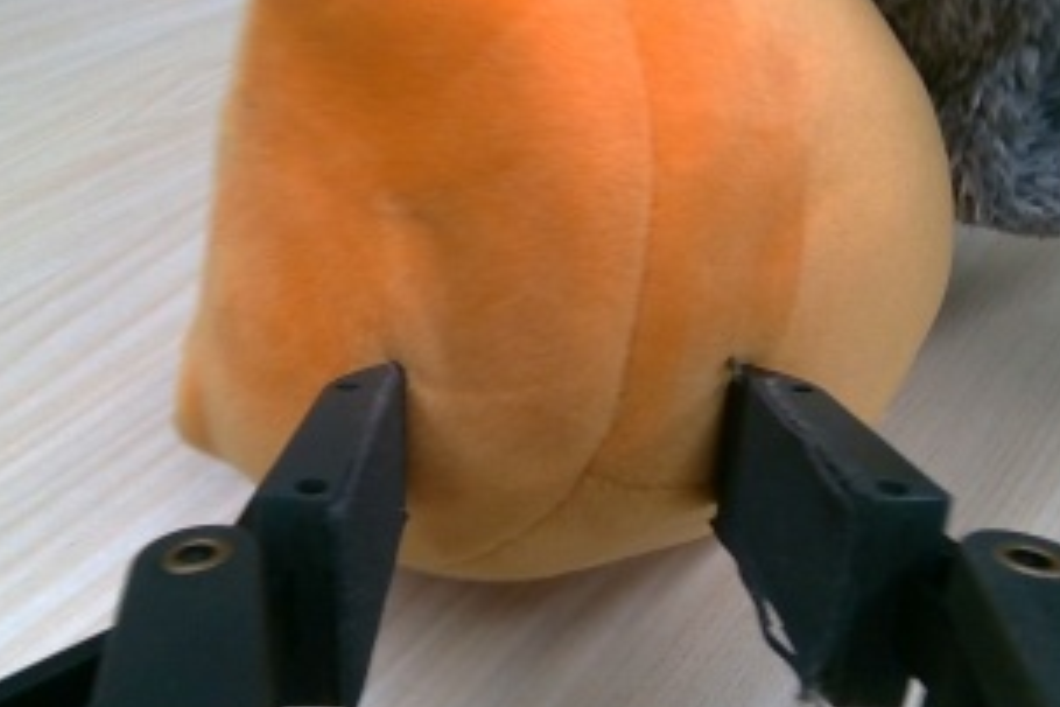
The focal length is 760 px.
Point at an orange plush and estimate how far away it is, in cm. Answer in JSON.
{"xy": [582, 187], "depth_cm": 10.8}
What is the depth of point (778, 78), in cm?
11.3
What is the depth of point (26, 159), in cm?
25.3
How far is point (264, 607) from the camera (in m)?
0.065
